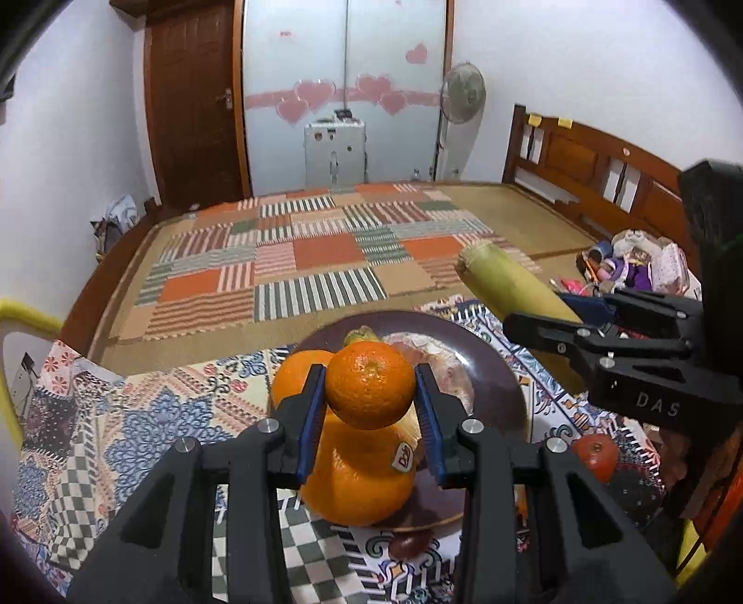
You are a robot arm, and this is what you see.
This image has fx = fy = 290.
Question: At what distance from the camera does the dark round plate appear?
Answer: 221 mm

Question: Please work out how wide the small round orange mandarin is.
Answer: 35 mm

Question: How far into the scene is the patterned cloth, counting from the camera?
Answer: 190 mm

